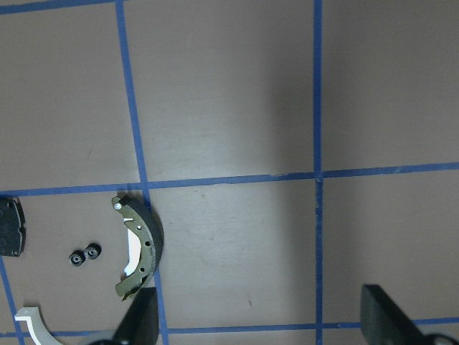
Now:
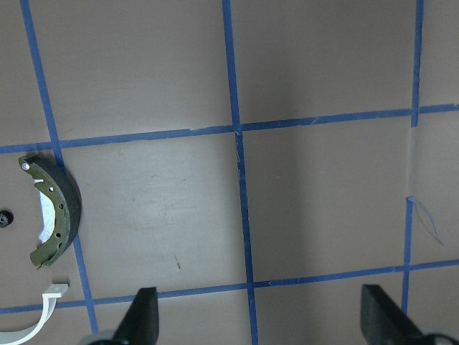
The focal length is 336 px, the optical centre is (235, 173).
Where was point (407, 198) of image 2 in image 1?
out of view
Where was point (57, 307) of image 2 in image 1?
hidden
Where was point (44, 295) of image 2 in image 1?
hidden
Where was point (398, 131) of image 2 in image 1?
out of view
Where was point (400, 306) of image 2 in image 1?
out of view
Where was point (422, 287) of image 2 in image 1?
out of view
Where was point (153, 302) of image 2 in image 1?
on the gripper
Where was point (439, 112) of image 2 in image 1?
out of view
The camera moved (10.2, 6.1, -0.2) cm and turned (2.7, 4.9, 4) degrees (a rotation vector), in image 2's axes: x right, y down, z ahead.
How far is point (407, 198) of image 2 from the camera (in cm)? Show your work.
In image 1: out of view, so can't triangulate
Depth by eye ≈ 49.9 cm
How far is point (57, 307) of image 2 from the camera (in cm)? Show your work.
In image 1: hidden, so can't triangulate
Depth by eye ≈ 50.9 cm
